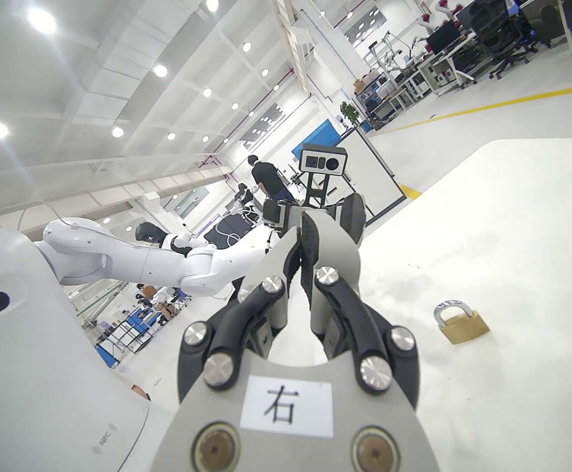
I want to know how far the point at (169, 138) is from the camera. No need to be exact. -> 5.0 m
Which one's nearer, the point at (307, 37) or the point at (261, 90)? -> the point at (307, 37)
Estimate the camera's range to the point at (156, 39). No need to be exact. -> 3.0 m
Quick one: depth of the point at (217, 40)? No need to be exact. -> 3.9 m
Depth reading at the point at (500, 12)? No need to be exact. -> 2.4 m
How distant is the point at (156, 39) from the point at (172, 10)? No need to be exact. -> 0.5 m
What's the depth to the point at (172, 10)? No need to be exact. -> 2.8 m
